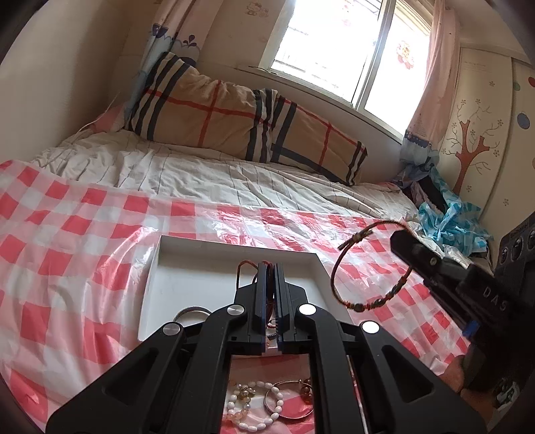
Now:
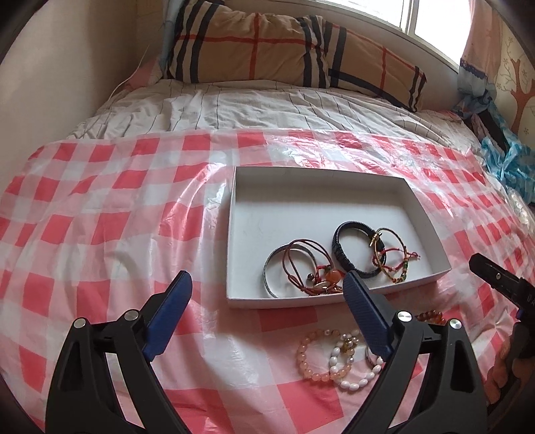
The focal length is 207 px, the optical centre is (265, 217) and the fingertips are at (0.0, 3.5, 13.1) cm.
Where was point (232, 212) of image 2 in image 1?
[152, 274]
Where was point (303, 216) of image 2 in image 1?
[213, 284]
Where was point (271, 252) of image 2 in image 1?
[180, 311]
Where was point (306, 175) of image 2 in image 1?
[221, 250]
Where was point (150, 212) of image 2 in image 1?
[88, 259]
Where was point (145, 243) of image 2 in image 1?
[81, 284]
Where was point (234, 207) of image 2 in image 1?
[154, 270]
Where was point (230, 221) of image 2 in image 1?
[148, 282]
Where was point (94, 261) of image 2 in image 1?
[39, 288]
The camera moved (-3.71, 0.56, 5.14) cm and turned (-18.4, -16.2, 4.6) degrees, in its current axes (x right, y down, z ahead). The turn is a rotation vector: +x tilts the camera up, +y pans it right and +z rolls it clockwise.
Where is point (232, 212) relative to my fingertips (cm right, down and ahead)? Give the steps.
Same point in image 1: (152, 274)
Lens distortion: too large to triangulate
Depth ≈ 25.0 cm
Right of the camera = (x − centre x) × depth ÷ focal length = (232 − 265) × 25.0 ÷ 207 = -4.0 cm
Down from the camera = (y − centre y) × depth ÷ focal length = (212 − 217) × 25.0 ÷ 207 = -0.6 cm
Offset = (right, down, depth) − fingertips = (-4.0, -0.6, 25.0) − (0.0, 3.5, 13.1) = (-4.0, -4.1, 11.9) cm
Would closing now pinch that exact spot? no
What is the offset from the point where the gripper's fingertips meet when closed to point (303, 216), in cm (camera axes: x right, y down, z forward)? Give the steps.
Same point in image 1: (213, 284)
Lens distortion: too large to triangulate
Depth ≈ 27.2 cm
Right of the camera = (x − centre x) × depth ÷ focal length = (303 − 265) × 27.2 ÷ 207 = 5.0 cm
Down from the camera = (y − centre y) × depth ÷ focal length = (216 − 217) × 27.2 ÷ 207 = -0.1 cm
Offset = (right, down, depth) − fingertips = (5.0, -0.1, 27.2) − (0.0, 3.5, 13.1) = (5.0, -3.6, 14.1) cm
Would closing now pinch that exact spot? no
